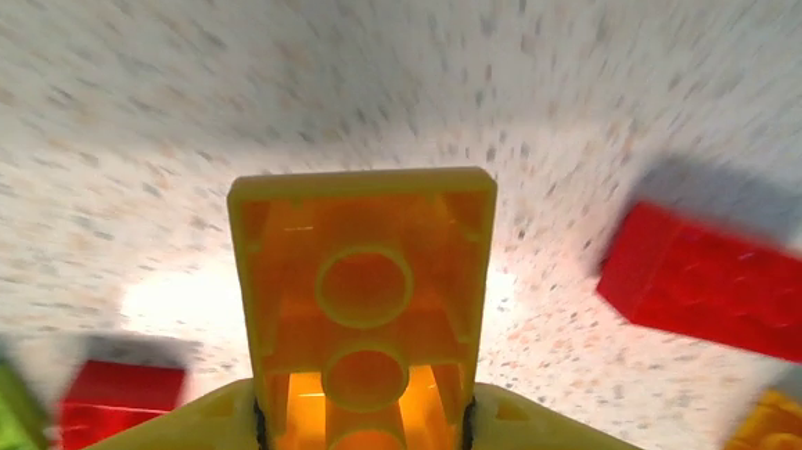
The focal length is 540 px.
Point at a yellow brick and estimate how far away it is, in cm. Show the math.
Position in the image: (362, 303)
Edge pixels: (250, 355), (477, 346)
Size in the image = sqrt((477 - 250)**2 + (355 - 346)**2) = 227 px
True size ~ 3.1 cm
Distance from the camera = focal length * true size / size in the image = 540 * 3.1 / 227 = 7.4 cm
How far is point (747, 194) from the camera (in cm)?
16.5
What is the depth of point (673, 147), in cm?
15.7
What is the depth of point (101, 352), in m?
0.16
